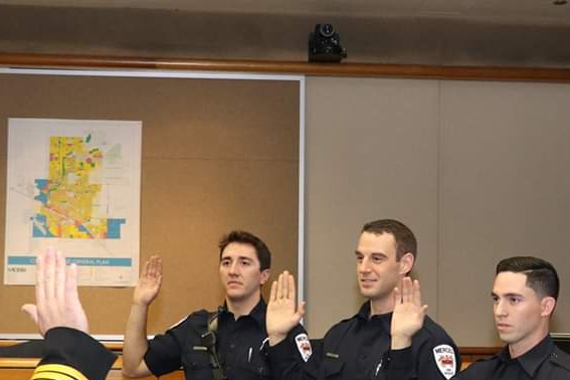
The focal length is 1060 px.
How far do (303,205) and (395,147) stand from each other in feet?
2.46

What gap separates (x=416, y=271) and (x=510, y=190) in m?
0.87

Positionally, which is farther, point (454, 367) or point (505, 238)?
point (505, 238)

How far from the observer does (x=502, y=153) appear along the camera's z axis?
7278 millimetres

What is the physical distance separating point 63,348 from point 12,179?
5.44 m

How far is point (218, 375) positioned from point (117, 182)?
3.26m

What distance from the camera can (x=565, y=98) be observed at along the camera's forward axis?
7.37 metres

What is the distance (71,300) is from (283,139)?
17.9ft

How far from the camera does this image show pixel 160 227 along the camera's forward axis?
6972 mm

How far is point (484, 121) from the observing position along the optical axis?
23.9 ft

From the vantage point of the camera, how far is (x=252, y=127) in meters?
7.10

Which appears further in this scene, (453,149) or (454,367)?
(453,149)

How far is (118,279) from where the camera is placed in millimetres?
6910

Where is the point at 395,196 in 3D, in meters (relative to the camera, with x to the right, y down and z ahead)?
(0.75, 0.04, 7.15)

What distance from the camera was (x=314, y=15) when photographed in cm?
729

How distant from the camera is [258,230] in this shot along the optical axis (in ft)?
23.0

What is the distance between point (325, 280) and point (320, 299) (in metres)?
0.13

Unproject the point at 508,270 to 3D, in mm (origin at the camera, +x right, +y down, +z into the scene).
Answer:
(699, 254, 3311)

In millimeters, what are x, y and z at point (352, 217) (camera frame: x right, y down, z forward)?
(452, 186, 7098)

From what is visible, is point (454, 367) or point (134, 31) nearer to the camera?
point (454, 367)

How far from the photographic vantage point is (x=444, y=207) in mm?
7194
